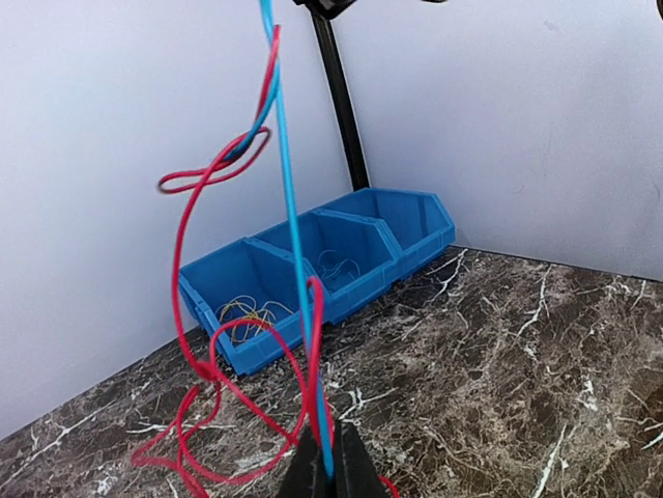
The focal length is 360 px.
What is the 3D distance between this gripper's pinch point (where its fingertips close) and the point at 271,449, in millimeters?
287

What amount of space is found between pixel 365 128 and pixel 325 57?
0.195 m

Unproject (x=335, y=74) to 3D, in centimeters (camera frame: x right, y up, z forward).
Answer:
(2.8, 41.1, 76.1)

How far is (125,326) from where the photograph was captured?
561 mm

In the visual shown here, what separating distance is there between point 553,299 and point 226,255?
534 millimetres

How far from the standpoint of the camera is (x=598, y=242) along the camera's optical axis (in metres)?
0.498

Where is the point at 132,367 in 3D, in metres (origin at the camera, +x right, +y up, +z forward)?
(-0.326, -0.200, 0.525)

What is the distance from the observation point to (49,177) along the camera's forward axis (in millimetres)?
446

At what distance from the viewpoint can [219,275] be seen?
62.5cm

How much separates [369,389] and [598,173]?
49.5 cm

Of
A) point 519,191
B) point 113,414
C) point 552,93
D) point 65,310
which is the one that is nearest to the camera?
point 113,414

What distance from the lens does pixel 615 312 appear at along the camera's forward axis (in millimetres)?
332

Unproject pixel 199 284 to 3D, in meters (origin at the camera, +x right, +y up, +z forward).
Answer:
(-0.226, -0.062, 0.623)

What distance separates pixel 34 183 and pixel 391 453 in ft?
2.029

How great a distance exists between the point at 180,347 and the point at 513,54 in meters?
0.747

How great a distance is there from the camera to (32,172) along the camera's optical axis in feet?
1.400

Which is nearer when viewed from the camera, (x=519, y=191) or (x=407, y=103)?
(x=519, y=191)

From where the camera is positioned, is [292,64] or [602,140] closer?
[602,140]

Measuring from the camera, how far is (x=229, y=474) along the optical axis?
306 mm

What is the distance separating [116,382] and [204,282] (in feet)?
0.781

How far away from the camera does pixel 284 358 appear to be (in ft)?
1.519

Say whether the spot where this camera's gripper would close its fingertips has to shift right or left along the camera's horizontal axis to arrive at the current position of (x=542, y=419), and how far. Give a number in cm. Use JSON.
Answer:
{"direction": "right", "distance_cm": 20.2}

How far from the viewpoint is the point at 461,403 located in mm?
316

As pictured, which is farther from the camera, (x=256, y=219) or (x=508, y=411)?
(x=256, y=219)

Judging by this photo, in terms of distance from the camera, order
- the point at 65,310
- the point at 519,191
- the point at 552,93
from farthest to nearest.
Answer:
the point at 519,191 → the point at 65,310 → the point at 552,93

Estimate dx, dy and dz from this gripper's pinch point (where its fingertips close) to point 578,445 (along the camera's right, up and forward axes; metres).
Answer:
(0.220, -0.115, 0.128)

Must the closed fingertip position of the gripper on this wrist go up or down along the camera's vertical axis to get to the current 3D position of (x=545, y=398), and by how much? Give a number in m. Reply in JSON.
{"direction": "down", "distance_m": 0.091}
